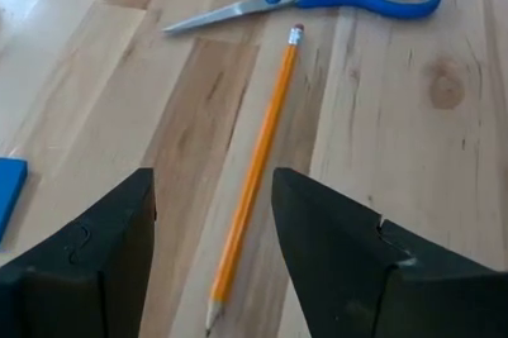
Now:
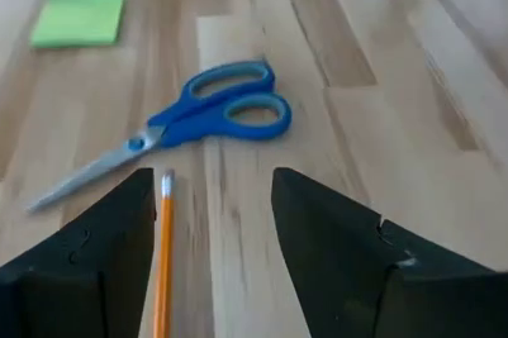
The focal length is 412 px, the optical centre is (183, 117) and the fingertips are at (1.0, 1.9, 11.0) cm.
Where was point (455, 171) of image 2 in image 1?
out of view
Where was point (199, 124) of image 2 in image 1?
out of view
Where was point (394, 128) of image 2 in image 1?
out of view
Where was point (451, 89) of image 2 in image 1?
out of view
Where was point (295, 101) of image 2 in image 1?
out of view
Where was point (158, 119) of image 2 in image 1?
out of view
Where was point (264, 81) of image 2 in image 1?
out of view
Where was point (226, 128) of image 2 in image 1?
[366, 0]
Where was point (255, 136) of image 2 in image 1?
[395, 12]
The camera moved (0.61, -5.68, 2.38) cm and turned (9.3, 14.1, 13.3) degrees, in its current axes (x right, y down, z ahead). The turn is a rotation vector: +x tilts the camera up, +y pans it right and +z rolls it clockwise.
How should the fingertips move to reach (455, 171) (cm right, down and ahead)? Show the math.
Same point in image 1: out of view, so can't triangulate
Depth by eye ≈ 25.0 cm
Right of the camera ≈ 16.7 cm
Down from the camera ≈ 3.3 cm
Offset = (right, down, depth) − fingertips = (16.7, 3.3, 25.0) − (1.0, 1.9, 11.0) = (15.7, 1.4, 14.0) cm
Between the fingers? no
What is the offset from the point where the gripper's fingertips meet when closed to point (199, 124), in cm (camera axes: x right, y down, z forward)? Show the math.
Same point in image 1: out of view, so can't triangulate
Depth by eye ≈ 27.8 cm
Right of the camera = (x − centre x) × depth / focal length = (199 − 183) × 27.8 / 412 = 1.1 cm
Down from the camera = (y − centre y) × depth / focal length = (124 − 117) × 27.8 / 412 = 0.5 cm
Offset = (right, down, depth) − fingertips = (1.1, 0.5, 27.8) − (1.0, 1.9, 11.0) = (0.1, -1.4, 16.8) cm
Between the fingers? no
